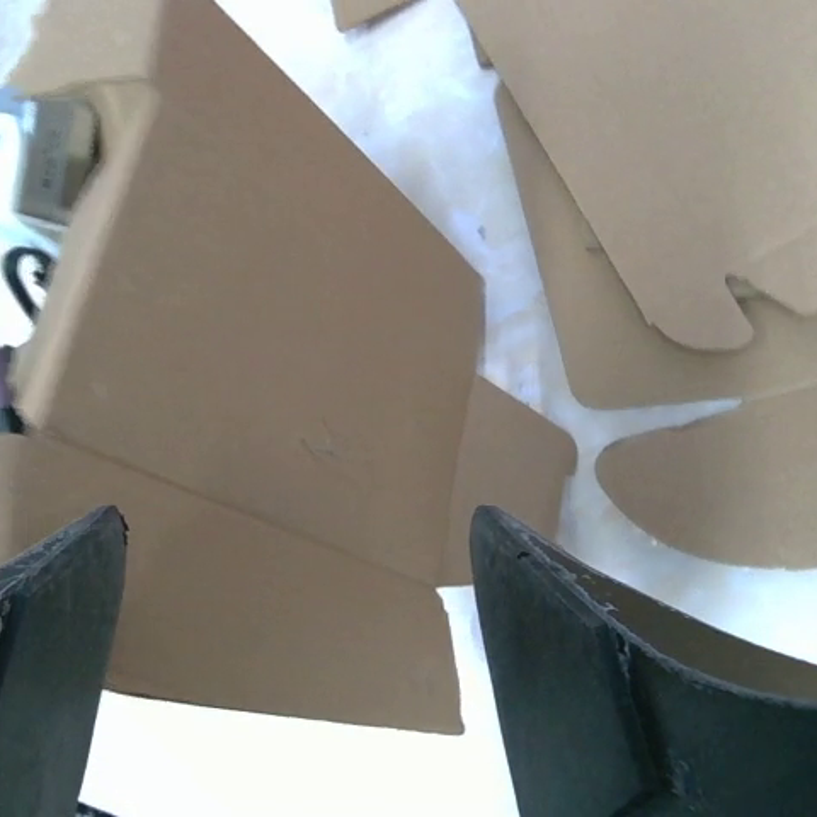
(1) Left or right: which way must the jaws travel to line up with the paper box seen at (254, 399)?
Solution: left
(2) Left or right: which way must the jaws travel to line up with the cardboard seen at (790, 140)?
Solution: right
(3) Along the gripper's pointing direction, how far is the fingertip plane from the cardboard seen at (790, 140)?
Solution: approximately 16 cm
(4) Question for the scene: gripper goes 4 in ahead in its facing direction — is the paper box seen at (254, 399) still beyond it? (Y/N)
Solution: N
